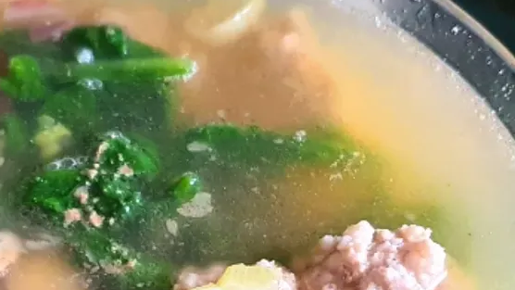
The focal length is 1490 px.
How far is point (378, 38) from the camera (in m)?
0.308
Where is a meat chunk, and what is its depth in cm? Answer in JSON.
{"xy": [350, 289], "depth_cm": 26.4}
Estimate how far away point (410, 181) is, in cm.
28.5
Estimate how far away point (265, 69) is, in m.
0.302
